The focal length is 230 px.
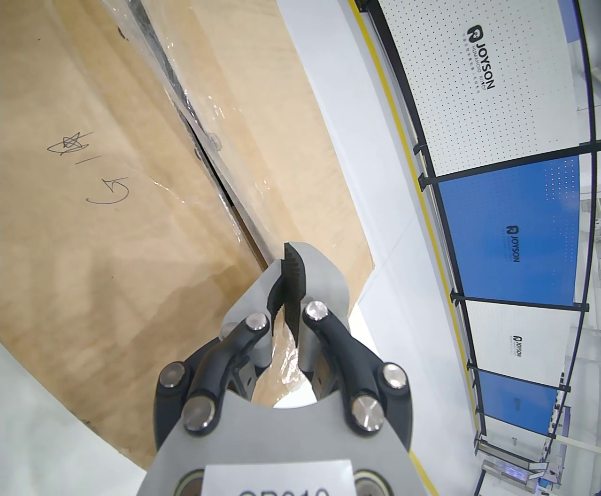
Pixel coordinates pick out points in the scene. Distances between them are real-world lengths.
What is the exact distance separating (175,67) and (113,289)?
0.11m

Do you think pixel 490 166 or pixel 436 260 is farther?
pixel 436 260

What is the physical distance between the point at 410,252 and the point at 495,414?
11.180 feet

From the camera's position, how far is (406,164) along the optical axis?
1.86 meters

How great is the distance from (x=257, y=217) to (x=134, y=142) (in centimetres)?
7.1

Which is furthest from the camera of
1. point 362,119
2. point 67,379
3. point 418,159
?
point 418,159

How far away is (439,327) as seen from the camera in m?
2.31

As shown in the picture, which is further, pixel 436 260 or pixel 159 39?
pixel 436 260

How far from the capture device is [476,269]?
2.25 metres

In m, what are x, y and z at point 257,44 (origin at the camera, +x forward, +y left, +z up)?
(0.144, 0.024, 0.140)

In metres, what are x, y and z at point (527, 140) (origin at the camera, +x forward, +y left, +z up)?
(1.429, -1.647, 0.787)

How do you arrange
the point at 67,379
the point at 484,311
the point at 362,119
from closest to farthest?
the point at 67,379 < the point at 362,119 < the point at 484,311

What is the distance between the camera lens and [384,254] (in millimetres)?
1653

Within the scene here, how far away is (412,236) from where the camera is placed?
1923 mm

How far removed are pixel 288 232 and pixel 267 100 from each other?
9.0 cm

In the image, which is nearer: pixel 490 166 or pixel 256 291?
pixel 256 291

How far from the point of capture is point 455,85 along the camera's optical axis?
1.50 m

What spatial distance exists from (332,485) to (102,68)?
171 mm

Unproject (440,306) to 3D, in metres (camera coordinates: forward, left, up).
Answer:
(2.318, -1.530, -0.566)

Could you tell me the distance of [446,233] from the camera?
225.5 centimetres

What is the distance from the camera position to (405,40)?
1506mm

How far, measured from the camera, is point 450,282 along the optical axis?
248.0 cm

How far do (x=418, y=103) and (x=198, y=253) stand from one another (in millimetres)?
2273
